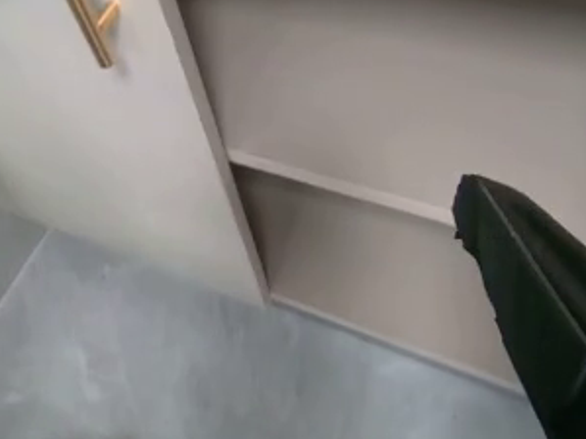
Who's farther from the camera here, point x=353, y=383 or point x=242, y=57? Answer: point x=353, y=383
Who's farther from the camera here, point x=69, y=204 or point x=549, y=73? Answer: point x=69, y=204
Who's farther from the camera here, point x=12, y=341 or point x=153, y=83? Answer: point x=12, y=341
